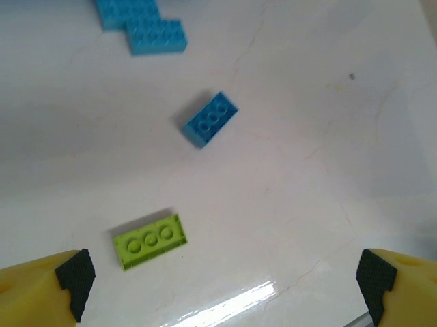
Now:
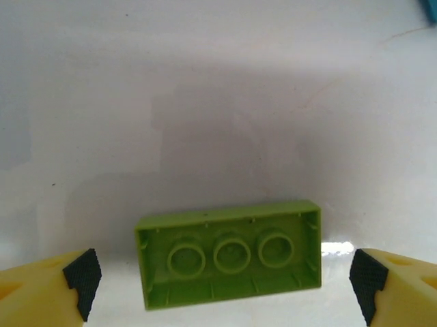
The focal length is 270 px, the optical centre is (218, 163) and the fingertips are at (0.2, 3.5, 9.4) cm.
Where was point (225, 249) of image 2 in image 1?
[148, 239]
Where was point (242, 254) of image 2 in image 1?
[155, 239]
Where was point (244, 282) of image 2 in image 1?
[159, 250]
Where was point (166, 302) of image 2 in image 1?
[131, 266]
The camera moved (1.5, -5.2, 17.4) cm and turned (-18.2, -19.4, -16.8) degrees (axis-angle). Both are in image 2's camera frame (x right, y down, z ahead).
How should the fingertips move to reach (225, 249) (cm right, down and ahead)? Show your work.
Same point in image 1: (148, 239)
Lens distortion: small
With the camera's turn undone = (148, 239) rotated by (18.2, 19.4, 16.8) degrees = (236, 142)
Shift in y = 142 - 249 = -107 px
Pixels from centre = 142 - 163 = -21 px
Depth = (focal length * move down - pixels from centre * move ahead) / shift = (270 * (-5.2) - (-21) * 17.4) / (-107) = (-1404 - (-365.4)) / (-107) = -1038.6 / (-107) = 9.7 cm
Right of the camera = (x - centre x) * depth / focal length = (225 - 218) * 9.7 / 270 = 0.3 cm
Down from the camera = (y - centre y) * depth / focal length = (249 - 163) * 9.7 / 270 = 3.1 cm
Offset = (right, down, depth) - fingertips = (0.3, 3.1, 9.7) - (0.2, 3.5, 9.4) = (0.1, -0.4, 0.3) cm
Would the fingertips close on that exact spot? yes
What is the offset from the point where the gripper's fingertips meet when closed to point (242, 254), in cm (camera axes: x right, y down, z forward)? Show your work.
Same point in image 1: (155, 239)
Lens distortion: small
With the camera's turn undone = (155, 239) rotated by (18.2, 19.4, 16.8) degrees = (242, 144)
Shift in y = 144 - 254 = -110 px
Pixels from centre = 144 - 163 = -19 px
Depth = (focal length * move down - pixels from centre * move ahead) / shift = (270 * (-5.2) - (-19) * 17.4) / (-110) = (-1404 - (-330.6)) / (-110) = -1073.4 / (-110) = 9.8 cm
Right of the camera = (x - centre x) * depth / focal length = (242 - 218) * 9.8 / 270 = 0.9 cm
Down from the camera = (y - centre y) * depth / focal length = (254 - 163) * 9.8 / 270 = 3.3 cm
Offset = (right, down, depth) - fingertips = (0.9, 3.3, 9.8) - (0.2, 3.5, 9.4) = (0.7, -0.2, 0.4) cm
Would the fingertips close on that exact spot? yes
